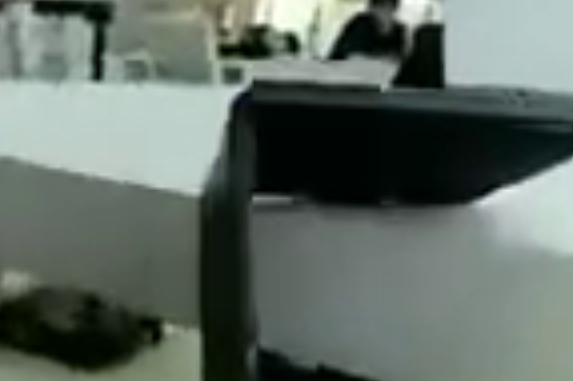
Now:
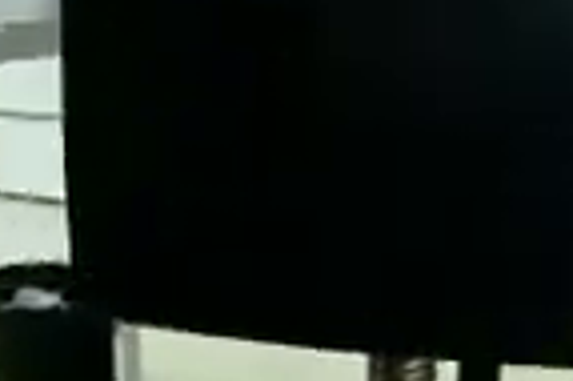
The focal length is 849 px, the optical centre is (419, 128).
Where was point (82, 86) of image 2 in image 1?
moved
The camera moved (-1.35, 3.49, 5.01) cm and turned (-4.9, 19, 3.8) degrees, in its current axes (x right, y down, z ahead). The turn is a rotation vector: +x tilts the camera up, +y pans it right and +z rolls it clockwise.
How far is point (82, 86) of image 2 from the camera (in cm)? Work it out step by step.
Match in image 1: it moved, so can't triangulate
Estimated depth ≈ 6.7 cm
